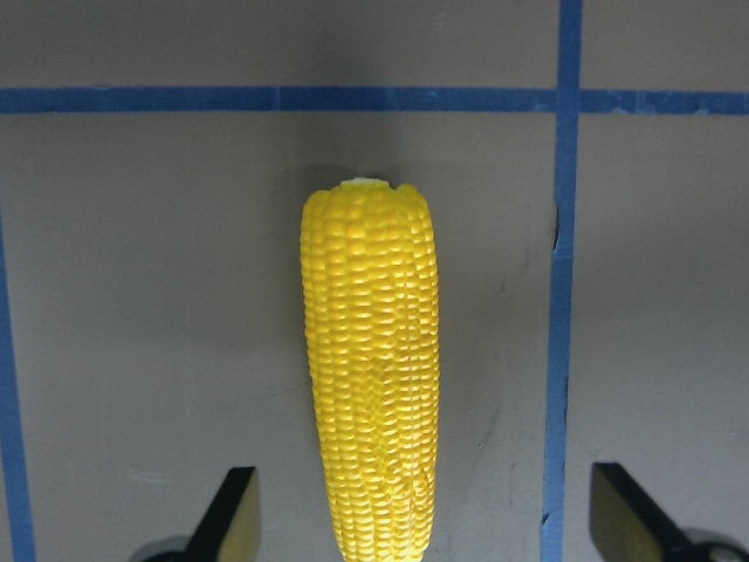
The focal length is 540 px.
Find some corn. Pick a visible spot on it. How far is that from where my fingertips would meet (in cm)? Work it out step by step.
Where the fingertips would meet: at (419, 477), depth ~ 16.0 cm
Corn: at (368, 237), depth ~ 18.5 cm
Ahead = object depth - fingertip depth = 18.5 - 16.0 = 2.5 cm
Right of the fingertips ~ -1.6 cm
Down from the fingertips ~ -7.3 cm
Distance = sqrt(ahead**2 + right**2 + down**2) = sqrt(2.5**2 + (-1.6)**2 + (-7.3)**2) = 7.9 cm
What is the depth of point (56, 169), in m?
0.215
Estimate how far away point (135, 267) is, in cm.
22.2
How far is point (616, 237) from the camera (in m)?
0.236
